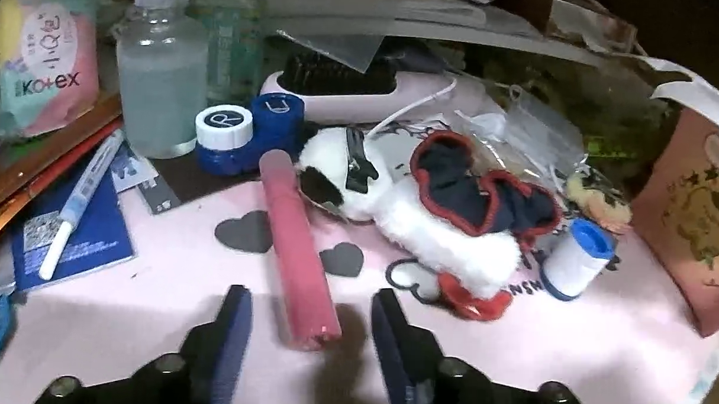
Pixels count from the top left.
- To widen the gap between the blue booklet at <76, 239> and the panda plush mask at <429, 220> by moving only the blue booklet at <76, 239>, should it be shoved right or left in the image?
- left
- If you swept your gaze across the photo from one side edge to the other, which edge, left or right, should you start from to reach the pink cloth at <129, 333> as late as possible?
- right
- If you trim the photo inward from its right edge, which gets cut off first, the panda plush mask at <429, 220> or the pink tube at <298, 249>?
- the panda plush mask
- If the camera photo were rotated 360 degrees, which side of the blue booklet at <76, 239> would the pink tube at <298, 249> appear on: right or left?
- right
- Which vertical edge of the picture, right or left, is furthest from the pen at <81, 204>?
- right
